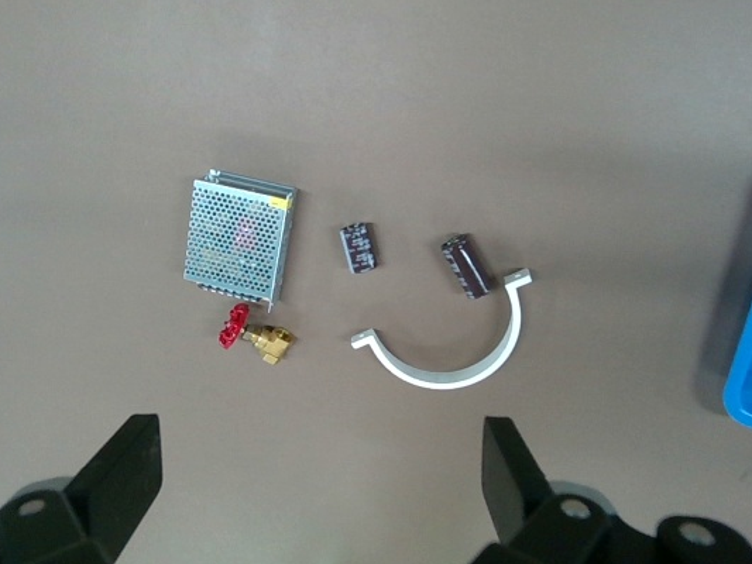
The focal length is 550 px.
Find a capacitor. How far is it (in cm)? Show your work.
Location: (360, 248)
Opposite edges: (353, 225), (365, 272)
Apparent size = sqrt((365 - 353)^2 + (272 - 225)^2) = 49 px
Physical size: about 4.9 cm
Depth = focal length * physical size / apparent size = 550 * 4.9 / 49 = 55.0 cm
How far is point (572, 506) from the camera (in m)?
0.104
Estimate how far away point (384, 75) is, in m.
0.536
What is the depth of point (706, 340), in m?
0.552
